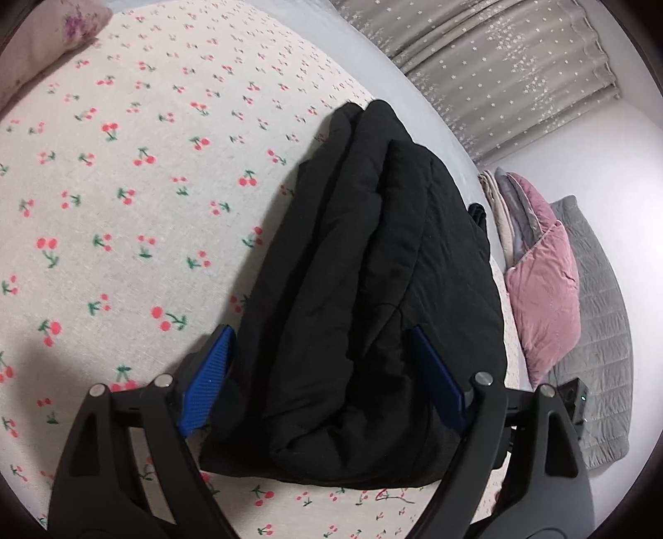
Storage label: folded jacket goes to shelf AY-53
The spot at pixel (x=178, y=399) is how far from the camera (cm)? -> approx. 6.1 cm
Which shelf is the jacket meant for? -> Shelf AY-53
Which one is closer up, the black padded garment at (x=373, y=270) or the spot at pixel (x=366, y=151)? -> the black padded garment at (x=373, y=270)
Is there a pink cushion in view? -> Yes, there is a pink cushion on the right.
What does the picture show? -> A gripper with two blue-padded fingers is reaching toward a folded black padded garment on a fabric with a cherry print.
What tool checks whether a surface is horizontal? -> A spirit level
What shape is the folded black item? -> It is roughly rectangular, with soft, uneven edges.
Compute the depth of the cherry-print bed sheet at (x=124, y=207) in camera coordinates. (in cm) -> approx. 10.0 cm
